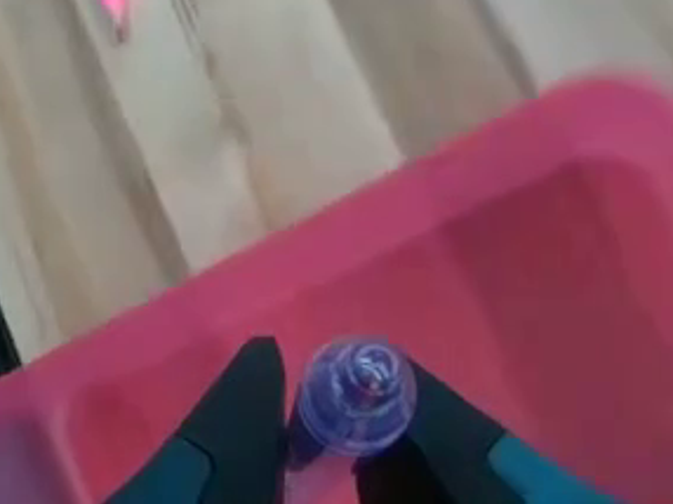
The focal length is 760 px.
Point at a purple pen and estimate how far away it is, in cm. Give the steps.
Location: (356, 394)
Endpoints: (297, 402), (415, 402)
Apparent size = 415 - 297 = 118 px
Actual size ~ 1.3 cm
Depth = focal length * actual size / apparent size = 760 * 1.3 / 118 = 8.4 cm
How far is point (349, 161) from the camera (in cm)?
24.4
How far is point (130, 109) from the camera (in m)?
0.284
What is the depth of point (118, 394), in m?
0.292
